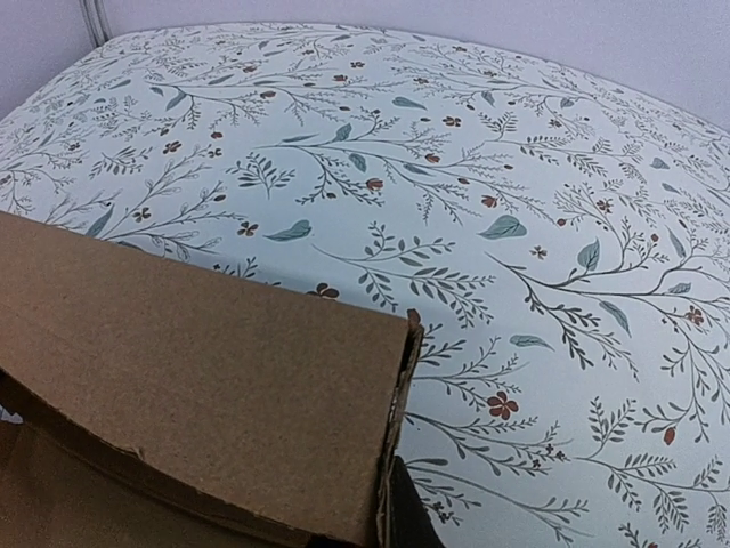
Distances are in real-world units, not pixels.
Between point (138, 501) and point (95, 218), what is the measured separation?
0.203m

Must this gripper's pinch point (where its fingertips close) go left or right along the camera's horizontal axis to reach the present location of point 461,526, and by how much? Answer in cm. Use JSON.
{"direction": "right", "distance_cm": 3.8}

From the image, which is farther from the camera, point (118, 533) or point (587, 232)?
point (587, 232)

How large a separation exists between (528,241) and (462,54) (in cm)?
30.6

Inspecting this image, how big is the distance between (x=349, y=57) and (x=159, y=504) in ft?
1.409

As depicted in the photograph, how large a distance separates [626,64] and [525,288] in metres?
0.432

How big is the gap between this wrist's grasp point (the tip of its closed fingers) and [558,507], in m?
0.107

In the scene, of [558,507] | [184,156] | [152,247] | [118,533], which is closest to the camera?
[118,533]

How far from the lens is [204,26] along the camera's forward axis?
19.31 inches

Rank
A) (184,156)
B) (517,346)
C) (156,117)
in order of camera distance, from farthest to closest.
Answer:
(156,117), (184,156), (517,346)

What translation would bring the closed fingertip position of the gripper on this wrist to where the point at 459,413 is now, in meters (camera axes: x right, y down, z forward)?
(0.041, 0.011, 0.071)

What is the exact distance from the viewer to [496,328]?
191mm

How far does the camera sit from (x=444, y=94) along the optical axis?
339 mm

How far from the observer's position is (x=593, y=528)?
0.127 metres

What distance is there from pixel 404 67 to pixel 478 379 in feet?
1.093

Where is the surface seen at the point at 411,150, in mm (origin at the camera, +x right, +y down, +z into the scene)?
(33, -90, 279)

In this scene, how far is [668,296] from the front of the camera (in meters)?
0.205

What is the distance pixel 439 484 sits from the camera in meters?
0.145

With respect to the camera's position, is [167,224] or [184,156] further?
[184,156]

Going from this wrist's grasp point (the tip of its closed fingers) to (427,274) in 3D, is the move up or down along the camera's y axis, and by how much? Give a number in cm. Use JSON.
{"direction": "up", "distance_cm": 5.1}

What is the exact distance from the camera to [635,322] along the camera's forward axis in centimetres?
19.2

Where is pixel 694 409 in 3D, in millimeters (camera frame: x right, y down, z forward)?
(187, 79, 157)

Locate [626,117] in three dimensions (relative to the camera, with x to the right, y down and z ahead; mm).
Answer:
(297, -176, 350)

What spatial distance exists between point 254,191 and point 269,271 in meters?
0.069

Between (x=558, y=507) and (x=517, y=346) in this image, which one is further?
(x=517, y=346)

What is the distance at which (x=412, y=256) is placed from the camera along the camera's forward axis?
0.716 feet

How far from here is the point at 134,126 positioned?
309mm
